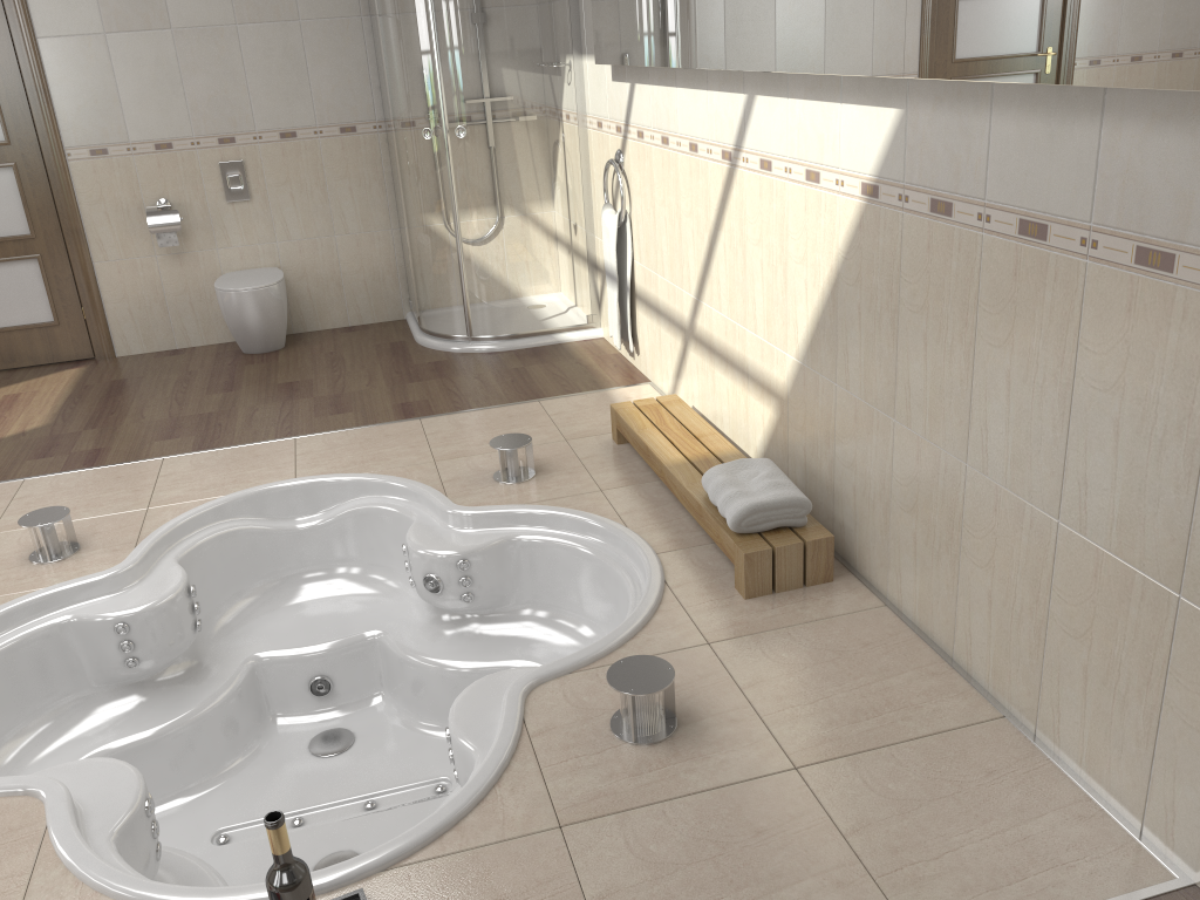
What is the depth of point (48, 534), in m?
3.234
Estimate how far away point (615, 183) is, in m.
4.447
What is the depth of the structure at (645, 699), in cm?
228.4
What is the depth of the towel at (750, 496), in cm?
294.8
